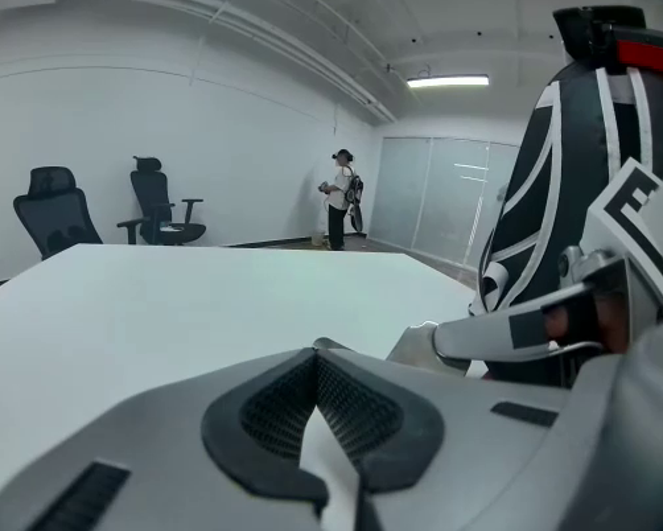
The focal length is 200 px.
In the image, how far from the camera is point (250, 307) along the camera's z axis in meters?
0.26

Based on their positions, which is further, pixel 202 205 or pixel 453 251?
pixel 453 251

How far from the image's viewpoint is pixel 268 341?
0.692ft

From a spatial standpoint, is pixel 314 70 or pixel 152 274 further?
pixel 314 70

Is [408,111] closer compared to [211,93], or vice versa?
[211,93]

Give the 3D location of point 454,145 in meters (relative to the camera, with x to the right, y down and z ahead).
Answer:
(2.393, -2.232, 3.128)

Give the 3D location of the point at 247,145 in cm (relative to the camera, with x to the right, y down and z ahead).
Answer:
(-105.1, -152.5, 214.9)

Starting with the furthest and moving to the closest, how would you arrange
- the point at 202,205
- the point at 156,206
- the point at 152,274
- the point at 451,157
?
the point at 451,157 > the point at 202,205 > the point at 156,206 > the point at 152,274

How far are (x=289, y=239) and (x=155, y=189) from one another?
2.12 metres

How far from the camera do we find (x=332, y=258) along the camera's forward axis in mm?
497

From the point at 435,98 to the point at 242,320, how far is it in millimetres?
4993

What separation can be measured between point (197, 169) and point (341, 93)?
299.4cm

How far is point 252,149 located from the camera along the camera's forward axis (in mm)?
2226

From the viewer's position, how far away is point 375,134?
159.09 inches

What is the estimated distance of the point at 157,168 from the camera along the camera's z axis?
56.55 inches

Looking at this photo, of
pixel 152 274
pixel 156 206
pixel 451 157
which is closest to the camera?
pixel 152 274

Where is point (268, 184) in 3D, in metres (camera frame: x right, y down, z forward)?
(-0.880, -1.154, 2.596)

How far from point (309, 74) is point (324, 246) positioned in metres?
2.92

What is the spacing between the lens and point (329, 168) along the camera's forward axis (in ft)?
11.17

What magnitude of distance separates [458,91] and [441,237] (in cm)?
296.0

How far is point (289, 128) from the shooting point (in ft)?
8.24

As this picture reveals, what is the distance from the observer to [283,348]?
208 millimetres

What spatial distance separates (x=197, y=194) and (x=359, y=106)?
3638 millimetres
